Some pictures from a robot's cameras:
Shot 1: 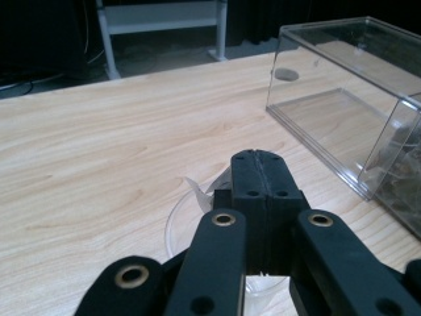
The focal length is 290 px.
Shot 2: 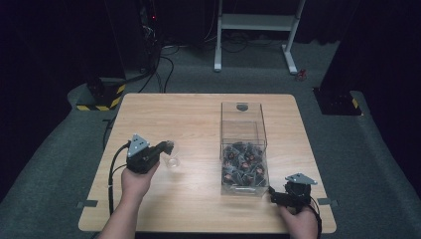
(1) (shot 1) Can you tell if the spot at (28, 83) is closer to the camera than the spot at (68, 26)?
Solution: No.
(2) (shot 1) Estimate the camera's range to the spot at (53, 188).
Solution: 280 mm.
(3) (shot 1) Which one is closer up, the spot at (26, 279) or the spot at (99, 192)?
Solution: The spot at (26, 279).
